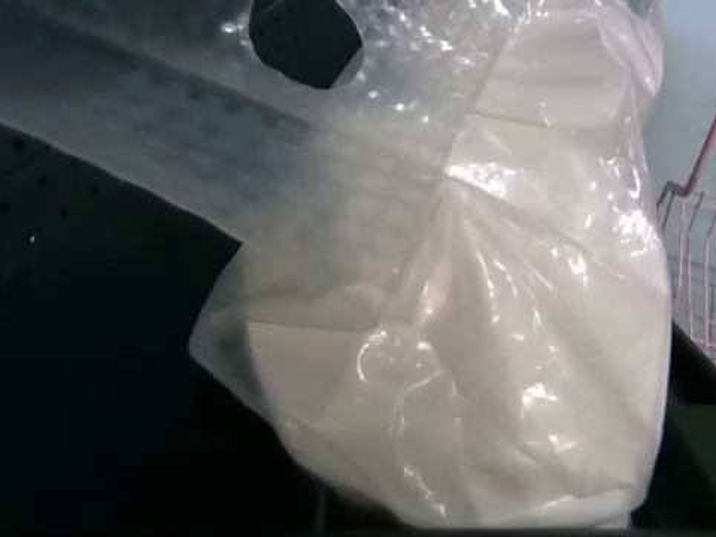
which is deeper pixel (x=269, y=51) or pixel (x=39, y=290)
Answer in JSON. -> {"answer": "pixel (x=269, y=51)"}
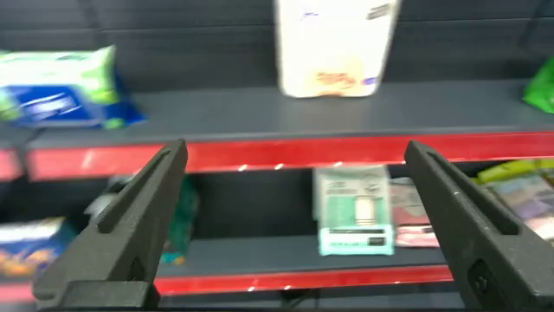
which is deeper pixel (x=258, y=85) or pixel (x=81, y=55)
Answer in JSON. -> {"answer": "pixel (x=258, y=85)"}
